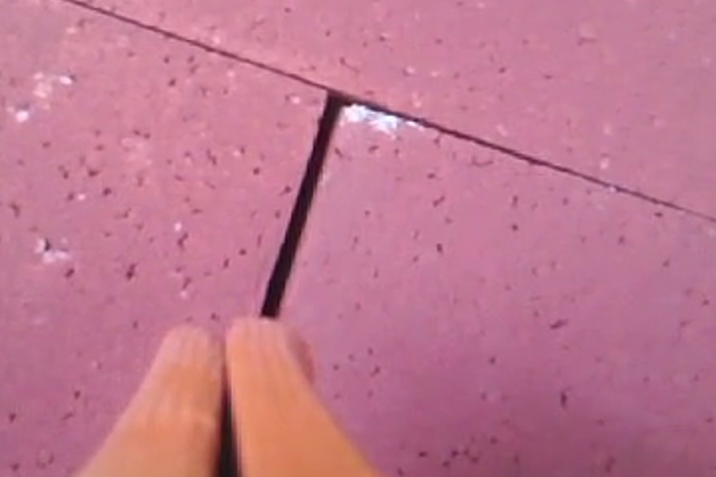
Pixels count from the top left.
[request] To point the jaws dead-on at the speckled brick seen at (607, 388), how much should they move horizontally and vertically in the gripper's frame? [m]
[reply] right by 0.072, down by 0.039
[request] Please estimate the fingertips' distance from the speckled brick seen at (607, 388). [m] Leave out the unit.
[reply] 0.101
